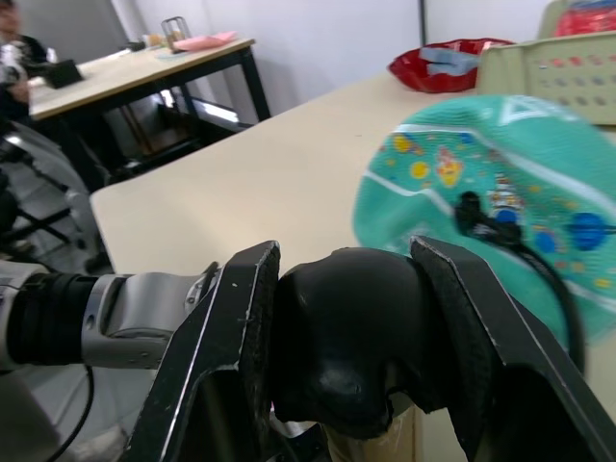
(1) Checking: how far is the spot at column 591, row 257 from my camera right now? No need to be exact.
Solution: 7 inches
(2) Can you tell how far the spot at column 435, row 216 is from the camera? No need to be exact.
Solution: 9 inches
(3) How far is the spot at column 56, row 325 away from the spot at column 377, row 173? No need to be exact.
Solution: 9 inches
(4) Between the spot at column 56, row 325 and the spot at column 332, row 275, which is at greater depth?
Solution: the spot at column 56, row 325
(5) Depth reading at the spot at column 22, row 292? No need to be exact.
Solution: 9 inches
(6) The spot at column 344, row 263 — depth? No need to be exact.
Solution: 3 inches
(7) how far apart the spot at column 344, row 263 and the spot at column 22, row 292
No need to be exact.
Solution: 10 inches
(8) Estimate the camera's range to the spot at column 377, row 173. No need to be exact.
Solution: 11 inches
